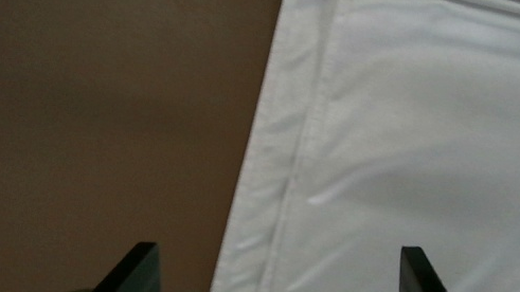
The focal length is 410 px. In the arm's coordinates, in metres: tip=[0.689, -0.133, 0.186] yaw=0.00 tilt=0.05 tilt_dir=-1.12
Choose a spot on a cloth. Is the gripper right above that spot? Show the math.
Cloth: at (449, 119)
Spot straight below the gripper: (289, 153)
Offset right in the image ≈ 0.137 m
Offset up in the image ≈ 0.027 m
Image right, in the arm's axes = (cos(yaw), sin(yaw)) = (cos(0.00), sin(0.00)) = (1.000, 0.000)
Image up, in the arm's axes = (-sin(yaw), cos(yaw)) = (0.000, 1.000)
Move = offset right × image right + offset up × image up = 0.137 × (1.000, 0.000) + 0.027 × (0.000, 1.000) = (0.137, 0.027) m
Target = tip + move = (0.689, -0.133) + (0.137, 0.027) = (0.826, -0.106) m
Distance to move = √(0.137² + 0.027²) = 0.140 m
Lined up (within 0.02 m)? 0.140 ≥ 0.02, so no
